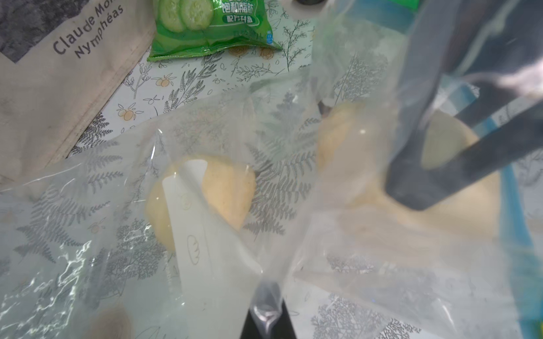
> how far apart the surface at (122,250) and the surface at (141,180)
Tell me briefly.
They're about 7 cm apart.
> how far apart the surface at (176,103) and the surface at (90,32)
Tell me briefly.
They're about 10 cm apart.
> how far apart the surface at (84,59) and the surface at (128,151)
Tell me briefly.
They're about 10 cm apart.
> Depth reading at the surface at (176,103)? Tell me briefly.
It's 26 cm away.
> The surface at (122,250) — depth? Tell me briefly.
Roughly 21 cm.
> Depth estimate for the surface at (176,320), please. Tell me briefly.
It's about 19 cm away.
